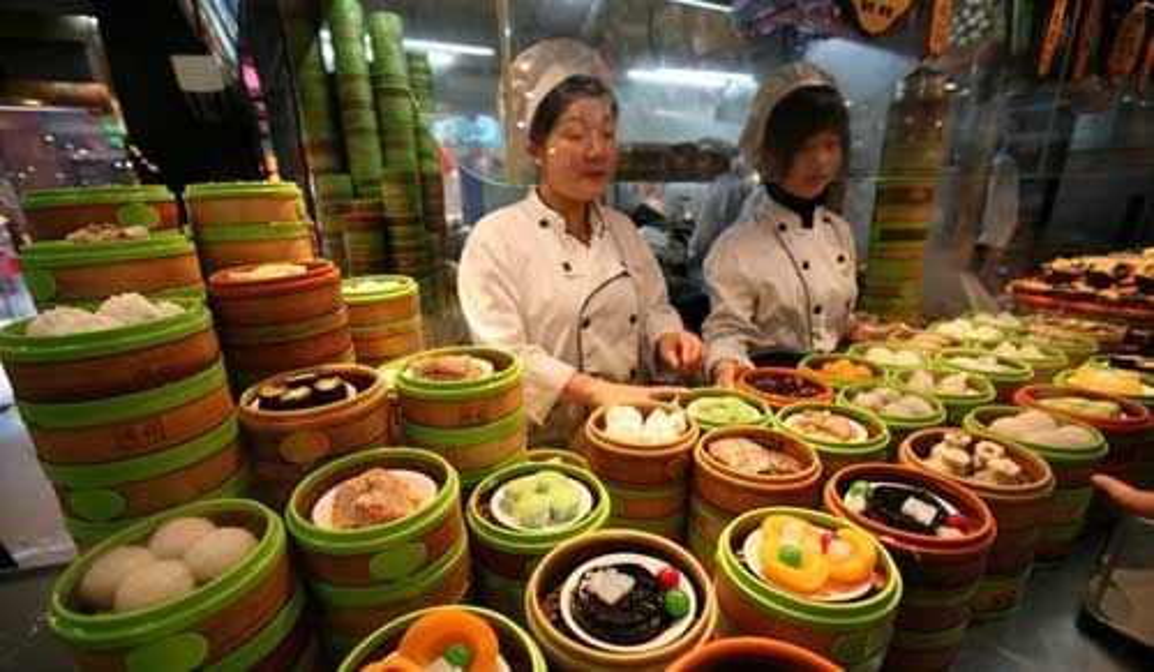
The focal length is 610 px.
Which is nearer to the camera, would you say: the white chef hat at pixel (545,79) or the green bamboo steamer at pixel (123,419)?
The green bamboo steamer
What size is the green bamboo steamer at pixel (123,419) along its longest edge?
192 mm
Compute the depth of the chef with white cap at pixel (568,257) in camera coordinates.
1111 mm
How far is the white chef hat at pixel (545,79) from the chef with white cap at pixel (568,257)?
307 mm
